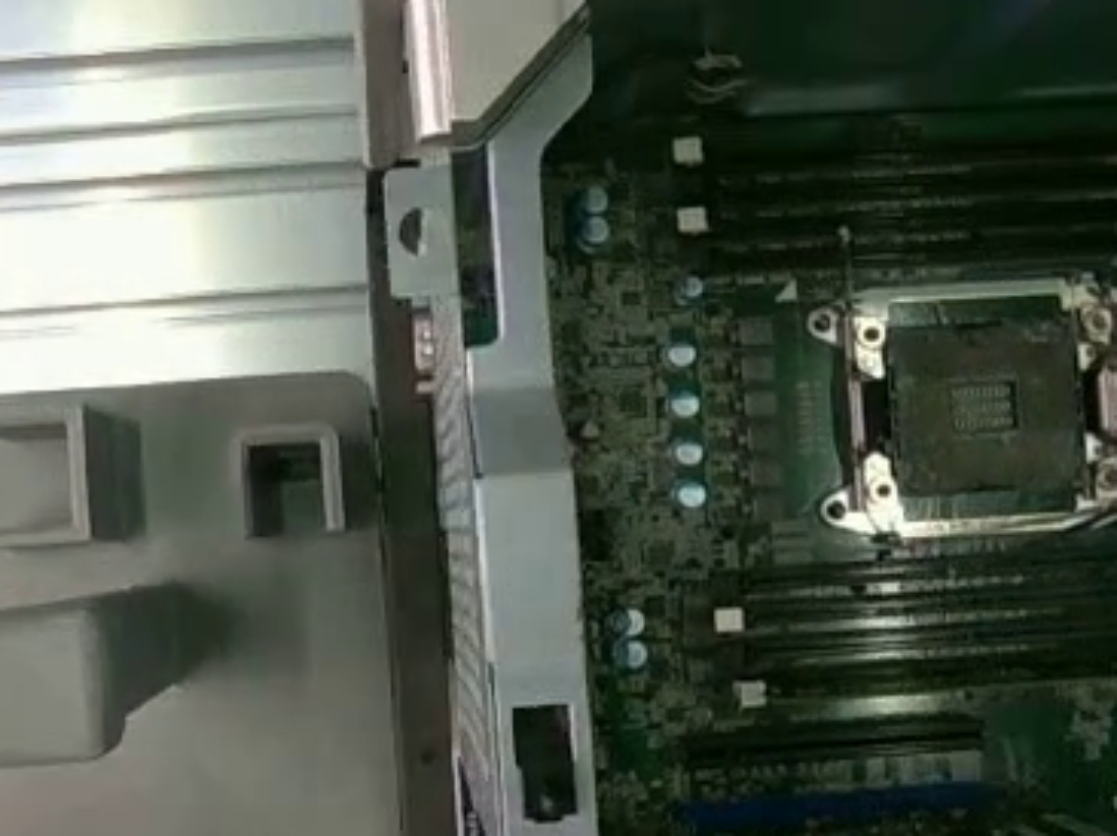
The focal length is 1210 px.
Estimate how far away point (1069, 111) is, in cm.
36.3
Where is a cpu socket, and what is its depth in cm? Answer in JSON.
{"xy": [975, 431], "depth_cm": 35.9}
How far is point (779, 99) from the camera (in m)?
0.351
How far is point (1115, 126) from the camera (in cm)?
36.3
